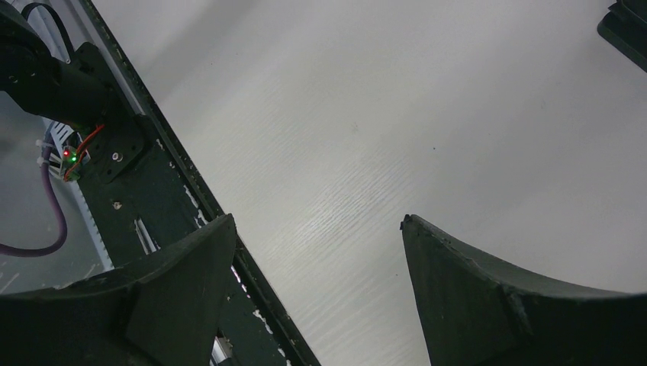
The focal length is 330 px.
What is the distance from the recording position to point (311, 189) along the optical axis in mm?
287

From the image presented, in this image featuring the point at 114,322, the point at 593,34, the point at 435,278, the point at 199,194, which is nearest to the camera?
the point at 114,322

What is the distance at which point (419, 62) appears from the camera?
0.908 feet

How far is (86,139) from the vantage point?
36.5 cm

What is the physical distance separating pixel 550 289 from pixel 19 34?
15.46 inches

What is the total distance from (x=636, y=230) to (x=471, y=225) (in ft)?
0.314

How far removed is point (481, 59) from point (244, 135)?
0.712 feet

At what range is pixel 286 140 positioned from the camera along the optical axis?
0.304m

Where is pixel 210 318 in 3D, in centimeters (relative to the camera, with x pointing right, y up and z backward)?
(-3.8, -4.6, -11.3)

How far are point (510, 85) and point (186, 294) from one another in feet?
0.861

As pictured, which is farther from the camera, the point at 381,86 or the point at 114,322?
the point at 381,86

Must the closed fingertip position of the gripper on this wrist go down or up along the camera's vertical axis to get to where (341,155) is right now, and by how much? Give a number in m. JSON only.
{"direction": "up", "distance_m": 0.041}

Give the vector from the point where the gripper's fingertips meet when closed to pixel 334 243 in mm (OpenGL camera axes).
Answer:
(12, -32, -121)

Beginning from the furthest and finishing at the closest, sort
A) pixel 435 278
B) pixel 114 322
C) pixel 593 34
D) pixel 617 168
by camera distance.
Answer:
pixel 593 34, pixel 617 168, pixel 435 278, pixel 114 322

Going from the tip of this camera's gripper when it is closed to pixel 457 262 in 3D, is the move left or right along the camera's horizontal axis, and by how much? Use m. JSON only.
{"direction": "right", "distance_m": 0.038}

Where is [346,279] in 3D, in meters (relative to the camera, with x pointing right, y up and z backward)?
(0.020, -0.076, -0.262)

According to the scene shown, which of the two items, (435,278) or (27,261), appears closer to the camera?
(435,278)

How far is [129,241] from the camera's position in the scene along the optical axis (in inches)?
13.29

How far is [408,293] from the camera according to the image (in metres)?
0.245

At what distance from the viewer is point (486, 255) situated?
3.79 inches

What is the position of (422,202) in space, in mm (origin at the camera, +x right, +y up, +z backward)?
(77, -14, -254)

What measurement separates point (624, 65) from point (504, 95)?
0.248 feet

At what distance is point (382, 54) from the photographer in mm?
289

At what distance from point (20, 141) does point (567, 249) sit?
2.014ft

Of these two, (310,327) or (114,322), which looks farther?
(310,327)

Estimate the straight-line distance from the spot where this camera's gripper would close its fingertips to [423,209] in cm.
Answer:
13.0

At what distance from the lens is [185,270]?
9.3cm
